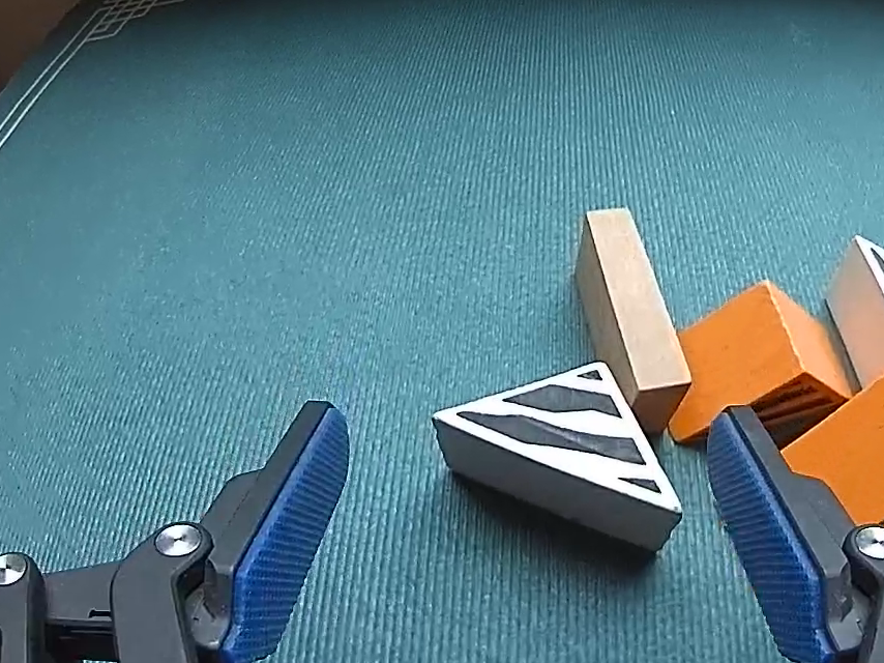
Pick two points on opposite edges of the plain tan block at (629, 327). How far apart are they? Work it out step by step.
Actual size ~ 6.2 cm
Edges: (587, 212), (665, 425)
Apparent size = sqrt((665 - 587)**2 + (425 - 212)**2) = 227 px
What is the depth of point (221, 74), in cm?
29.2
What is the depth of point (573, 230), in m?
0.215
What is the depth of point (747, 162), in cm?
23.8
